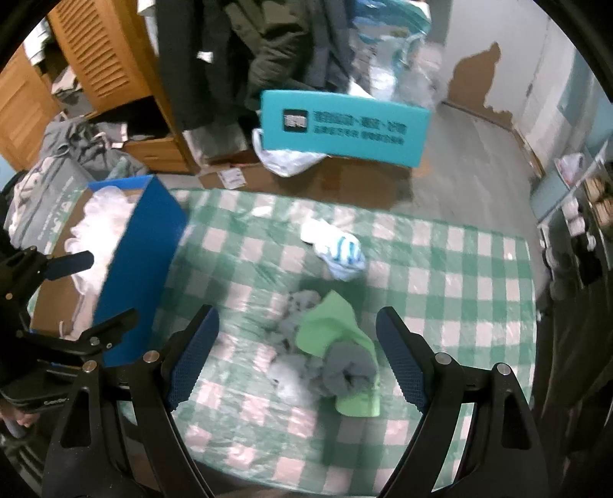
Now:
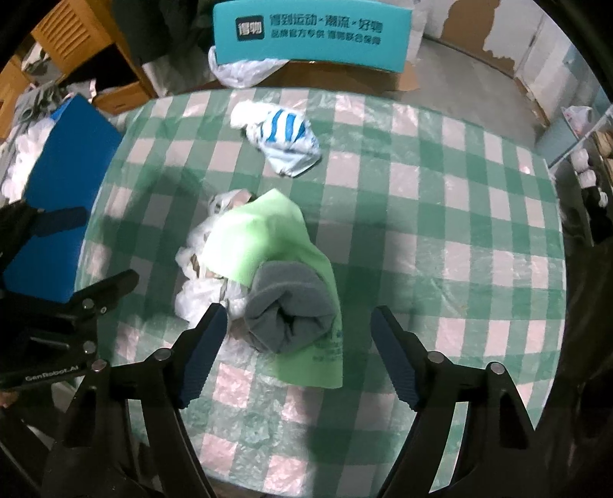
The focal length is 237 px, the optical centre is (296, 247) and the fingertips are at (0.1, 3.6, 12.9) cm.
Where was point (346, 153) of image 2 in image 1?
[380, 262]
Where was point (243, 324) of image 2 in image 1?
[316, 381]
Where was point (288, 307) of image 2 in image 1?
[351, 370]
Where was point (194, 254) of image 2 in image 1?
[285, 339]
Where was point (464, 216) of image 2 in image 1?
[457, 301]
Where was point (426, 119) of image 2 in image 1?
[437, 230]
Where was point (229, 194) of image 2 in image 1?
[304, 295]
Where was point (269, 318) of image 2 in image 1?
[339, 378]
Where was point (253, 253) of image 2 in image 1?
[326, 337]
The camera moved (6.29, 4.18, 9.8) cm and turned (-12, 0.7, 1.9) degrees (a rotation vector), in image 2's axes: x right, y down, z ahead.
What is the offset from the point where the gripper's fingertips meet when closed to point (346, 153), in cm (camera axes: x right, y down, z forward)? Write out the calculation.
Match in image 1: (380, 262)
Lens distortion: too large to triangulate
Depth ≈ 21.0 cm
Right of the camera ≈ 4.7 cm
Down from the camera ≈ -9.1 cm
From the fingertips = (right, down, depth) - fingertips = (4.7, -9.1, 21.0) - (0.1, 3.6, 12.9) = (4.6, -12.7, 8.1) cm
Would the fingertips close on that exact spot? no
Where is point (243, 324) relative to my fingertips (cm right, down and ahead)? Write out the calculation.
Match in image 1: (316, 381)
Lens distortion: too large to triangulate
Depth ≈ 16.4 cm
Right of the camera ≈ -3.9 cm
Down from the camera ≈ 5.6 cm
From the fingertips = (right, down, depth) - fingertips = (-3.9, 5.6, 16.4) - (0.1, 3.6, 12.9) = (-4.0, 2.0, 3.5) cm
Would the fingertips close on that exact spot? no
